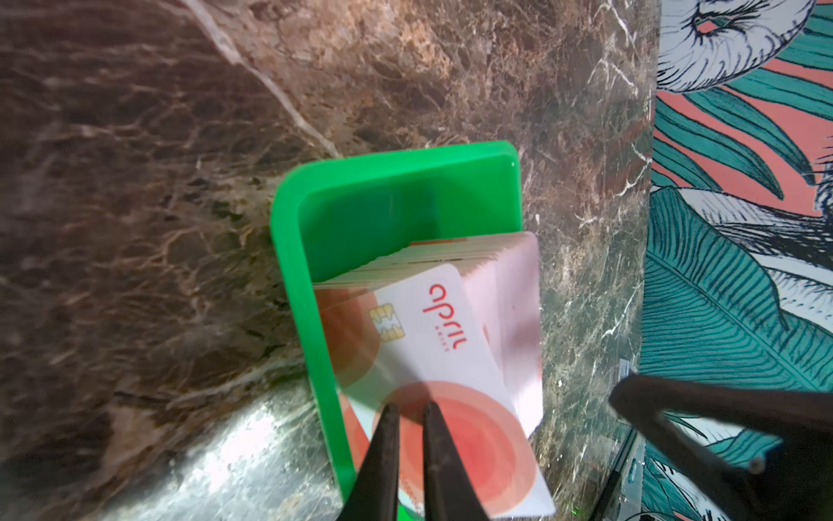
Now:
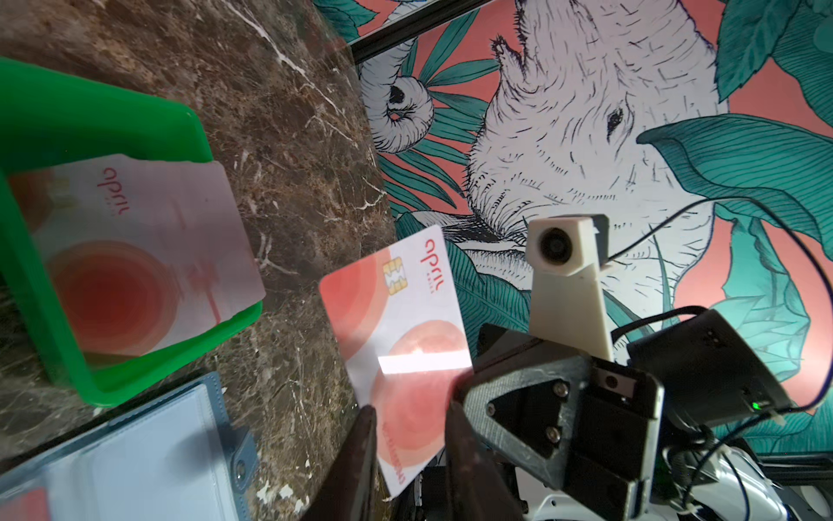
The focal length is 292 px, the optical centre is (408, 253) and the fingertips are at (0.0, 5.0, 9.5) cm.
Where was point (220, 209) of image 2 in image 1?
[528, 312]
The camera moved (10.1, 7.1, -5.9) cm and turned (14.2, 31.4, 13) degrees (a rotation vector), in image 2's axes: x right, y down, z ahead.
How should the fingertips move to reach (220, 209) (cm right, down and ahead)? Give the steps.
Same point in image 1: (528, 312)
Lens distortion: small
Corrected for the turn = (528, 312) rotated by (-14.2, -31.4, -13) degrees = (383, 375)
Shift in y = 375 - 209 = 166 px
Pixels from centre = 375 - 253 = 122 px
Depth = (focal length * move down - pixels from centre * move ahead) / shift = (292 * 7.1 - 122 * (-5.9)) / 166 = (2073.2 - (-719.8)) / 166 = 2793 / 166 = 16.8 cm
Right of the camera = (x - centre x) * depth / focal length = (220 - 408) * 16.8 / 292 = -10.8 cm
Down from the camera = (y - centre y) * depth / focal length = (209 - 253) * 16.8 / 292 = -2.5 cm
Offset = (right, down, depth) - fingertips = (-10.8, -2.5, 16.8) - (0.0, 5.0, 9.5) = (-10.8, -7.5, 7.3) cm
Would closing now pinch that exact spot? no
